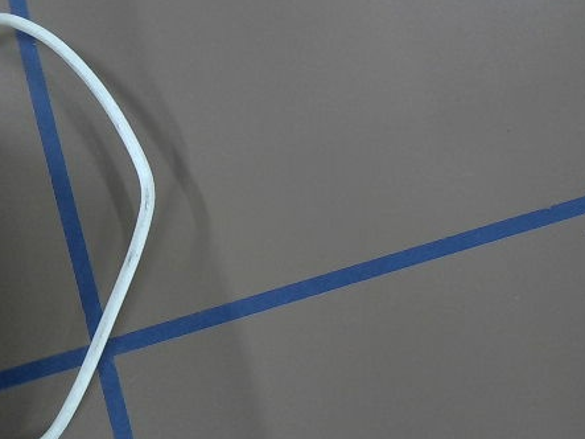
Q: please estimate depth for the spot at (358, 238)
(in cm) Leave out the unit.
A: 35.7
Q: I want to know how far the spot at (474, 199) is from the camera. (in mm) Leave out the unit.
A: 359
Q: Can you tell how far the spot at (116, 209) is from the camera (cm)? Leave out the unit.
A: 36.0
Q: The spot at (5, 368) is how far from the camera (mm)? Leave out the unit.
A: 351
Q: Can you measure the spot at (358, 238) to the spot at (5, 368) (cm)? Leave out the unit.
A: 21.1
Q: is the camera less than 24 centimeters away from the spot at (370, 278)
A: Nope.
